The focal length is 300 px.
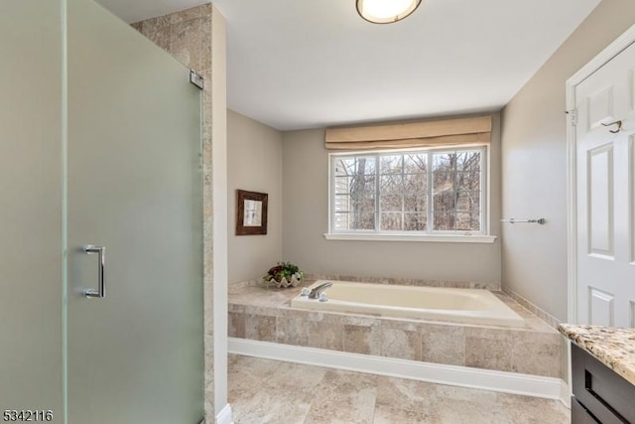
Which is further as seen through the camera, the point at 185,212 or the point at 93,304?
the point at 185,212

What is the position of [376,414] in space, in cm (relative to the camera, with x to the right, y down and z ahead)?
(36, 123, 181)

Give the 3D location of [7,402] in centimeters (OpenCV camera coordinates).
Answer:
(-87, 54, 84)

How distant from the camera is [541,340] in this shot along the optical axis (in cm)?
201

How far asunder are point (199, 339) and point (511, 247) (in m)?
2.81

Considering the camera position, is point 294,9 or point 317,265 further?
point 317,265

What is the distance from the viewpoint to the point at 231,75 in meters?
2.39

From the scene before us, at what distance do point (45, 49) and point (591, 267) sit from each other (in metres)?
2.55

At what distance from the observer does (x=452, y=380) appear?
2156 mm

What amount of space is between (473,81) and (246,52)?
181 centimetres

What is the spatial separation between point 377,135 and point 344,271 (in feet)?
5.46

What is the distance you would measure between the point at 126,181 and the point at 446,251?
10.2ft

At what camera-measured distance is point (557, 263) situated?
198 centimetres

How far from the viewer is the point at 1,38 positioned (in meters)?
0.82

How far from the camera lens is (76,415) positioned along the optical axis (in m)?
1.02

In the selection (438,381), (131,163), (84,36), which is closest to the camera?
(84,36)

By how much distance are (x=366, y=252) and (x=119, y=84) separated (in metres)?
2.94

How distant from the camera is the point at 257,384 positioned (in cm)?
215

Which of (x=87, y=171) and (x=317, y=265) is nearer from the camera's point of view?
(x=87, y=171)

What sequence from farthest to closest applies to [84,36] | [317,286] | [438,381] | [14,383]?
[317,286] → [438,381] → [84,36] → [14,383]

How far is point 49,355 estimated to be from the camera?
93cm

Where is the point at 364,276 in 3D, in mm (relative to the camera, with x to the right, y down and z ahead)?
(563, 771, 3574)

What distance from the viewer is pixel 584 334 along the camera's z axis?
905 millimetres
